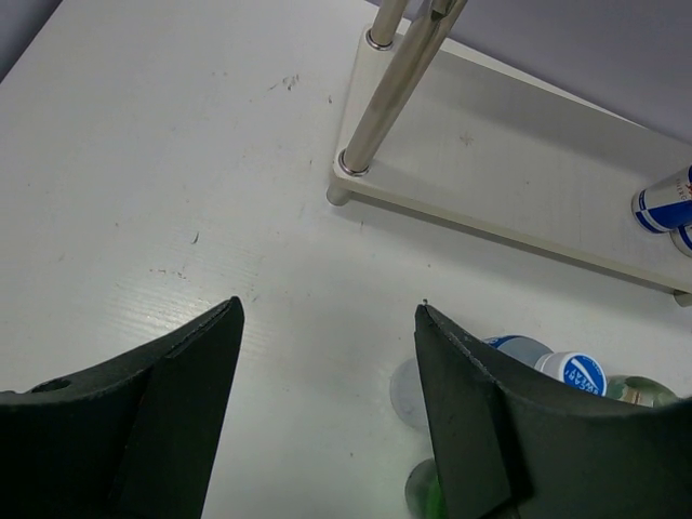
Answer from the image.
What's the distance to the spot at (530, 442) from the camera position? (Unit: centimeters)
5.8 cm
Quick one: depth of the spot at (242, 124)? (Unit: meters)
0.447 m
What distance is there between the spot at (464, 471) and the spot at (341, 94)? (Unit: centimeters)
47.1 cm
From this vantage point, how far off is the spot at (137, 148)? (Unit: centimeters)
41.0 cm
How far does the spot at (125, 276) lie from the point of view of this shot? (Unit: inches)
14.6 in
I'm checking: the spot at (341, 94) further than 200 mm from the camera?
yes
